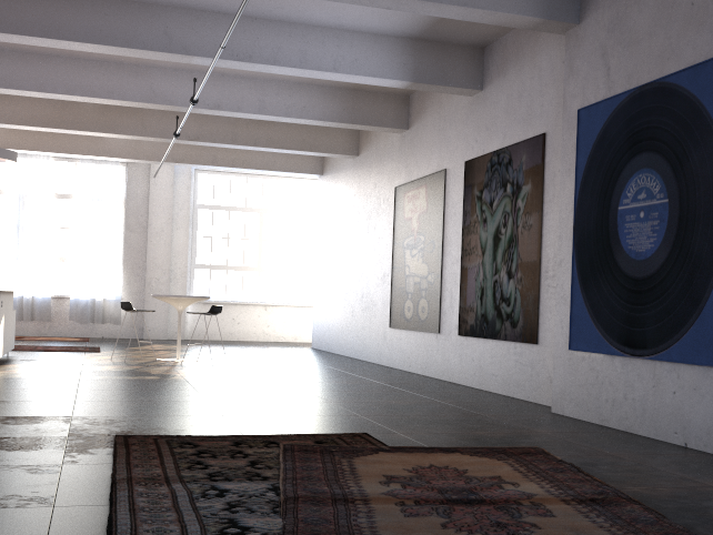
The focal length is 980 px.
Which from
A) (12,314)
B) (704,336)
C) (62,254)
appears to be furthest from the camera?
(62,254)

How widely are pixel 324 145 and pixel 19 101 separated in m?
4.79

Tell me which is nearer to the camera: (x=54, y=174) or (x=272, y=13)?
(x=272, y=13)

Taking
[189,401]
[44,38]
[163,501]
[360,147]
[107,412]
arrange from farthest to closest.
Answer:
[360,147]
[44,38]
[189,401]
[107,412]
[163,501]

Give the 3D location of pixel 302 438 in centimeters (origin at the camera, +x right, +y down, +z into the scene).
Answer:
(-35, 112, 647)

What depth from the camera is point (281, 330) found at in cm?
2253

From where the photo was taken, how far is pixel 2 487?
185 inches

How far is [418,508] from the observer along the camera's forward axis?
4197mm

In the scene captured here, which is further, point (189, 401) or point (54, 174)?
point (54, 174)

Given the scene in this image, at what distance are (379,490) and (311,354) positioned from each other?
1279cm

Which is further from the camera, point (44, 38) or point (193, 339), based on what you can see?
point (193, 339)

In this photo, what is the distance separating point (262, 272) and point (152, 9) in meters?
12.3

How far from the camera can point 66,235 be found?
2141 centimetres

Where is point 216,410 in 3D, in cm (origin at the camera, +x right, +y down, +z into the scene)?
(-114, 117, 818)

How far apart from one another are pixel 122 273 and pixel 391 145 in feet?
28.5

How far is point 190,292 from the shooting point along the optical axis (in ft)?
72.7

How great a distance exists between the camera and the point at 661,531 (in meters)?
3.89

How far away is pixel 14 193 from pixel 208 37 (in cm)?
1171

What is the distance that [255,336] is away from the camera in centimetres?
2238

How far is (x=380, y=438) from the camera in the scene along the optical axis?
21.9 ft

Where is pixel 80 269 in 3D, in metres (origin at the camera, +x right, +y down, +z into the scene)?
(-5.74, 0.05, 21.26)

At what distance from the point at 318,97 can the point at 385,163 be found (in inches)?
73.9

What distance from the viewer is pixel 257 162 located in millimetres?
19550
